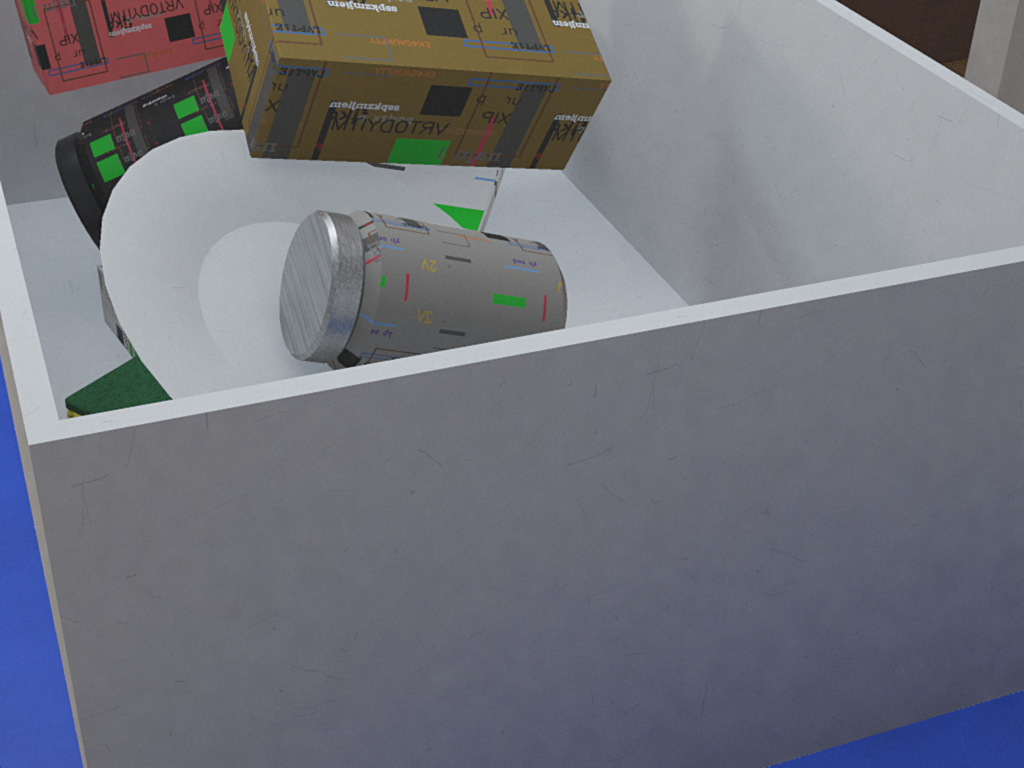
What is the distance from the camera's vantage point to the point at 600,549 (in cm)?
49.3

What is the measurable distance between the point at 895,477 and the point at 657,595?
9.6 centimetres

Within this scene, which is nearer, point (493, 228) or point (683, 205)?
point (683, 205)

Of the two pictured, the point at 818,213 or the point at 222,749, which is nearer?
the point at 222,749

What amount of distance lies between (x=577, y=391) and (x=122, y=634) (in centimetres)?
15.3

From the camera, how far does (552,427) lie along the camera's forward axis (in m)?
0.456

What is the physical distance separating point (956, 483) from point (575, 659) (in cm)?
15.5

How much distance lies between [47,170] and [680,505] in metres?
0.622

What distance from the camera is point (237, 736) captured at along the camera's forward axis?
1.562 feet

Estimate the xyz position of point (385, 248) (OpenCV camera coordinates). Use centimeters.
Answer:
(-5.3, -5.7, 62.0)

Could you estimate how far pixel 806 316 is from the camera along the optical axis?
1.546 feet

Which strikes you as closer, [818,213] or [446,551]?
[446,551]

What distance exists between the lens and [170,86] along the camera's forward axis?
2.729ft

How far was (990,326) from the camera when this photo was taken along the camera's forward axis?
50.6 cm

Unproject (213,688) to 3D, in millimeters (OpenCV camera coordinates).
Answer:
(-93, 95, 461)

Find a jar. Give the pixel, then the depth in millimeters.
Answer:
[410, 289], 621 millimeters

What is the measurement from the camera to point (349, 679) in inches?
18.94

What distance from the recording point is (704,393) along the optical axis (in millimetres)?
472
